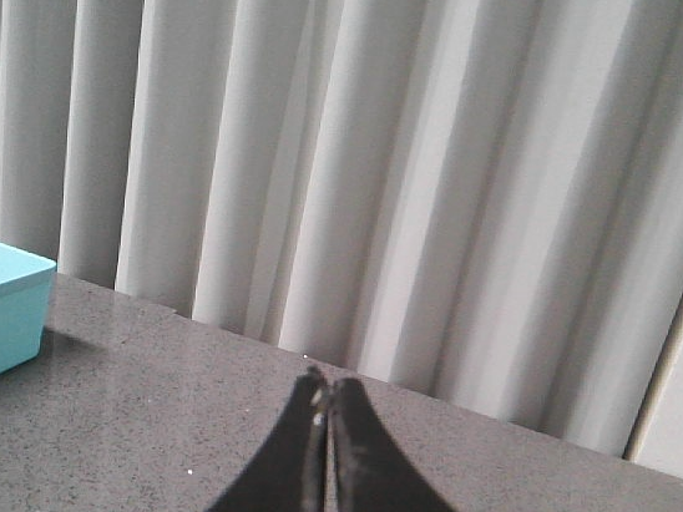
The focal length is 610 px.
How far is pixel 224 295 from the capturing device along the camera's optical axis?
78.2 centimetres

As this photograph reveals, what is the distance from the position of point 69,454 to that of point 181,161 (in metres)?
0.384

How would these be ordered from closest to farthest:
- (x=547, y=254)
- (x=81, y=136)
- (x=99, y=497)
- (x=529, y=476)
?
(x=99, y=497) → (x=529, y=476) → (x=547, y=254) → (x=81, y=136)

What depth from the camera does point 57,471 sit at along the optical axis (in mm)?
480

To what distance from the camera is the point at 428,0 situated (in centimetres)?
65.1

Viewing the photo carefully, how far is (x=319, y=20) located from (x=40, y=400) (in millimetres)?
488

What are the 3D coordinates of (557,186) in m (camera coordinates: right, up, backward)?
(0.224, 0.073, -0.640)

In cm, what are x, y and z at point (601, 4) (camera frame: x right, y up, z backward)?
(25.0, 24.2, -59.5)

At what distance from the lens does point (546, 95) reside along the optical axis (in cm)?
64.0

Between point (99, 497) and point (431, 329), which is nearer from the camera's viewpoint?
point (99, 497)

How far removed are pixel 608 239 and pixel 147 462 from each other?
51.0cm

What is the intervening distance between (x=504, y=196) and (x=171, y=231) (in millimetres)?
418

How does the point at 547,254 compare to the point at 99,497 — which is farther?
the point at 547,254

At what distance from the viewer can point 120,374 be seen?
0.629 m

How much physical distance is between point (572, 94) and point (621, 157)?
0.083m

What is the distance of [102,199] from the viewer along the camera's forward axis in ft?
2.674

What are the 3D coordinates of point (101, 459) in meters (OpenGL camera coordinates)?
(-0.197, -0.167, -0.504)

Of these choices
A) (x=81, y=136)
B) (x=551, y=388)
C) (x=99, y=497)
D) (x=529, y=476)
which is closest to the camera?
(x=99, y=497)

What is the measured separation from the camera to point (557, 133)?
637 millimetres

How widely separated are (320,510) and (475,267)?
64.6 cm

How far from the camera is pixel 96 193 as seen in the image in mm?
810

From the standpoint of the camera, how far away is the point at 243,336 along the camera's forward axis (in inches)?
30.31

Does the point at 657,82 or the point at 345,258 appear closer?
the point at 657,82
